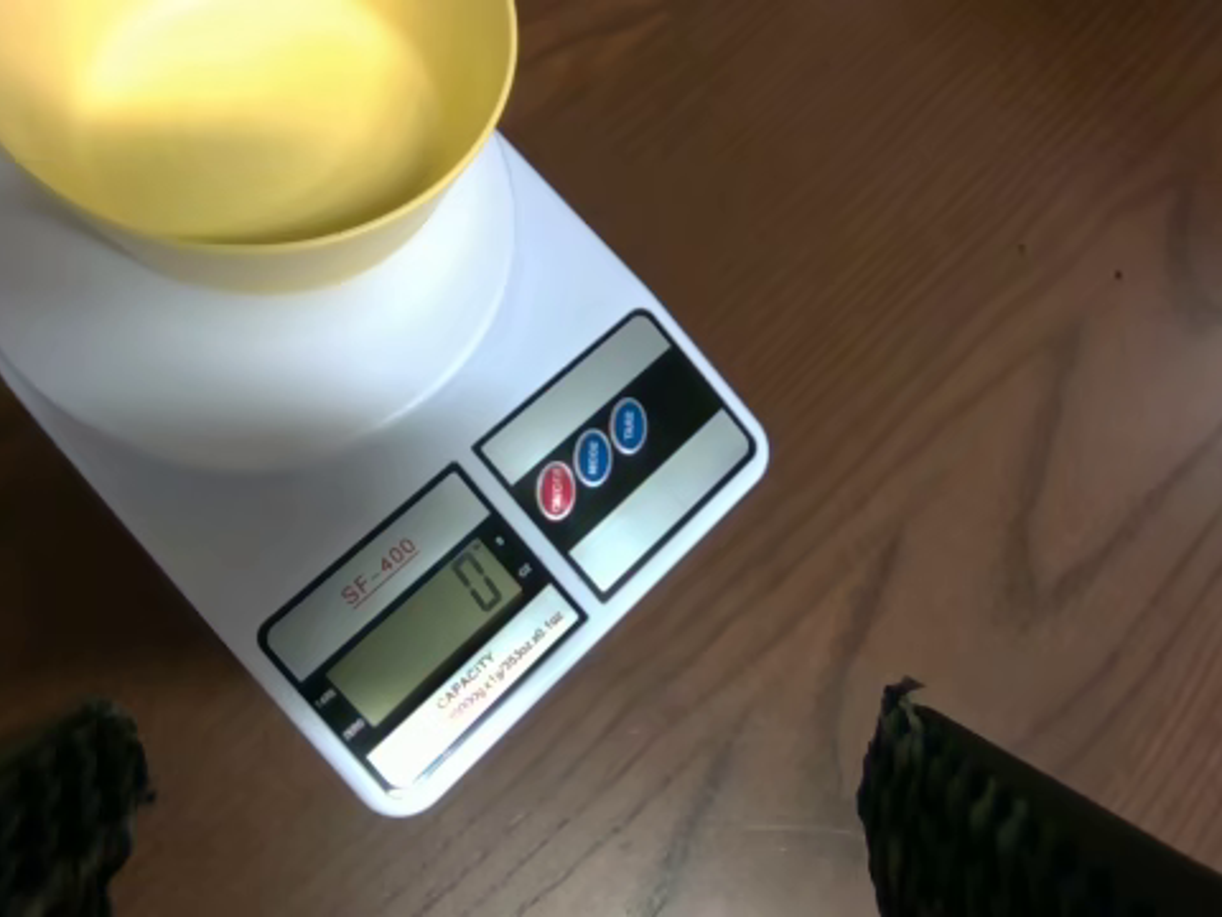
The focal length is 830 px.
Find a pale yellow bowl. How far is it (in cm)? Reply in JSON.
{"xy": [258, 131], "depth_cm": 21.3}
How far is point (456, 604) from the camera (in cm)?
21.3
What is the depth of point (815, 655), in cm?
24.3
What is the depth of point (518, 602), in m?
0.217
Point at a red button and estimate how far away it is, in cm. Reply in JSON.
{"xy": [558, 485], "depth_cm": 22.6}
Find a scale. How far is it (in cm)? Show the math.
Pixel: (416, 457)
Endpoints: (133, 531), (537, 177)
Apparent size = √((537 - 133)² + (531 - 177)²) = 537 px
Real size ≈ 14.9 cm
Distance from the camera = focal length · real size / apparent size = 830 · 14.9 / 537 = 23.0 cm
